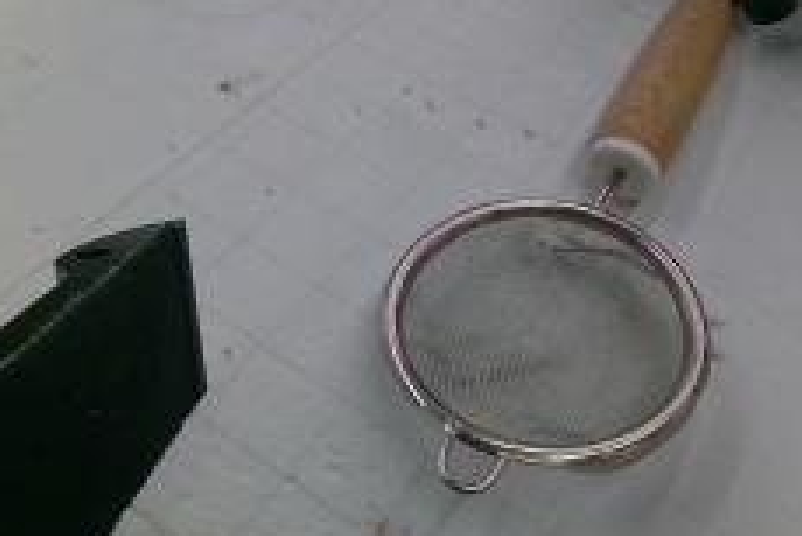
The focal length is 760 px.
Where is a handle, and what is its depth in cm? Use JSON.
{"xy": [670, 75], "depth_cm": 21.9}
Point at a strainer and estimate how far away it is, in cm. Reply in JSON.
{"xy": [544, 327], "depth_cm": 18.0}
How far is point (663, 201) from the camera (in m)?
0.21
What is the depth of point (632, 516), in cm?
15.3
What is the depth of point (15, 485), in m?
0.06
